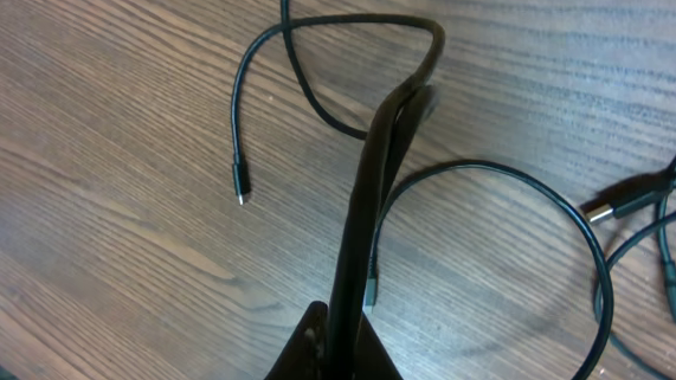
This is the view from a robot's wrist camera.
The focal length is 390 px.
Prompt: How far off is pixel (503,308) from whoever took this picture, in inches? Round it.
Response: 10

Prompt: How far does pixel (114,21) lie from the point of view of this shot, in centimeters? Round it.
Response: 28

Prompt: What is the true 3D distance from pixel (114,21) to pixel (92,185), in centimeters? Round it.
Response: 13

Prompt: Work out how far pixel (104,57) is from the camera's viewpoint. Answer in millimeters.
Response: 292

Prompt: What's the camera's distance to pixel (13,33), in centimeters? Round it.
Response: 31

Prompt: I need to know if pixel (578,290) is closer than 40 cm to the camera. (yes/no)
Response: yes

